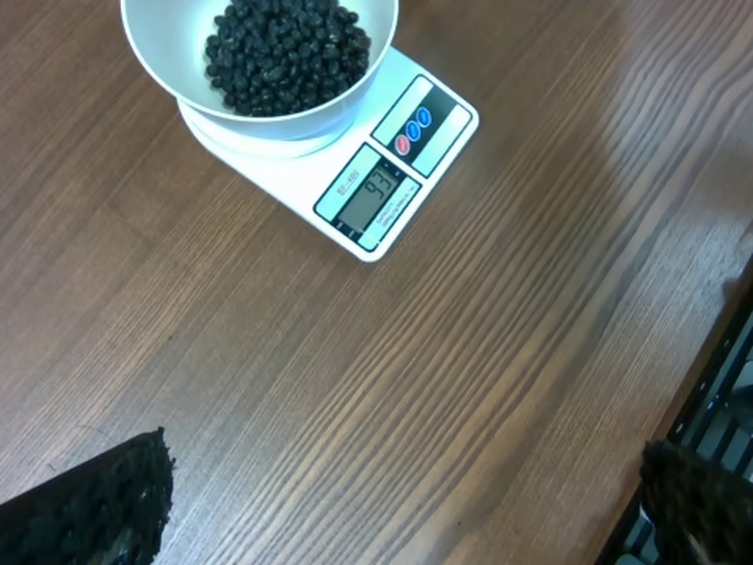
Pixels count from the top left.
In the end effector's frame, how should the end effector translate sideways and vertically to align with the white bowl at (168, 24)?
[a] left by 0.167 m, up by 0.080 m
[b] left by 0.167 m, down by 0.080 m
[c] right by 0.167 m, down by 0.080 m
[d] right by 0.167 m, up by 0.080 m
[a]
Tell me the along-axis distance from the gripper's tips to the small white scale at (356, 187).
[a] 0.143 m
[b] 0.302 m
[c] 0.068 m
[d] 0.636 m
[b]
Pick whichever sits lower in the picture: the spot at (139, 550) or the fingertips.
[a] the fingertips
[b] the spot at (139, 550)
[b]
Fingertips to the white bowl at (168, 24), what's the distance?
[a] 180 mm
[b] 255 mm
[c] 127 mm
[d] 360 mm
[d]
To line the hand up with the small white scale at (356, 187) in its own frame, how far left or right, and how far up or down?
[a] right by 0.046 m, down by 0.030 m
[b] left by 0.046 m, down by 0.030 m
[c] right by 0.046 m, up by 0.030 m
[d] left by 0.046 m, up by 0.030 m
[b]
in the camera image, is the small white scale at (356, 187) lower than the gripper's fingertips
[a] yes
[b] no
[b]
